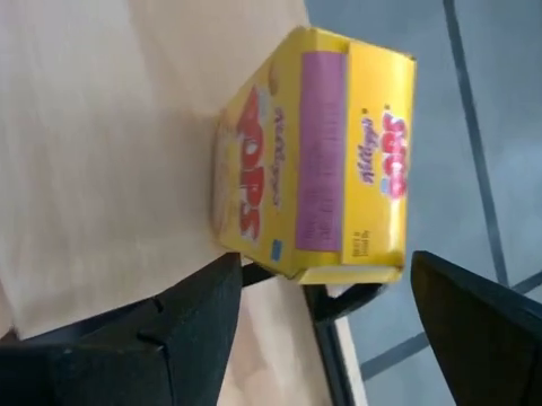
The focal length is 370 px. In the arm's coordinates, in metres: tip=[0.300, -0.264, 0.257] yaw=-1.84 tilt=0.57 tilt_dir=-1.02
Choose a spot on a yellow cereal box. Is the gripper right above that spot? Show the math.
Yellow cereal box: at (313, 151)
Where the gripper would land: (332, 265)
Error right in the image: about -0.009 m
Error up in the image: about 0.032 m
Image right, in the arm's axes = (cos(yaw), sin(yaw)) = (cos(-1.84), sin(-1.84)) = (-0.266, -0.964)
Image up, in the arm's axes = (-sin(yaw), cos(yaw)) = (0.964, -0.266)
Move = error right * image right + error up * image up = -0.009 * (-0.266, -0.964) + 0.032 * (0.964, -0.266) = (0.033, 0.000) m
Goal = tip + move = (0.300, -0.264) + (0.033, 0.000) = (0.333, -0.264) m
Length of the move = sqrt(0.033^2 + 0.000^2) = 0.033 m
Lined up (within 0.02 m)? 0.033 >= 0.02, so no
